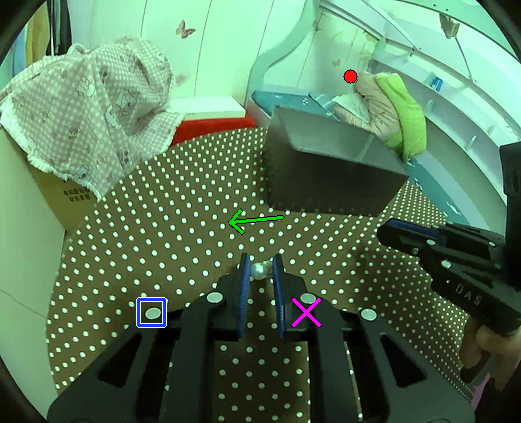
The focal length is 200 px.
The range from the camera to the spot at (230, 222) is 6.6 inches.
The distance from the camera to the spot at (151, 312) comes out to 2.5 inches.
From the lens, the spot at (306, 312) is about 2.8 inches away.
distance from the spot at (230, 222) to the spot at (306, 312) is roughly 4.4 inches
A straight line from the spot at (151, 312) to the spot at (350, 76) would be 81.1 inches long.
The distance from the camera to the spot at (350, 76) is 55.9 inches.
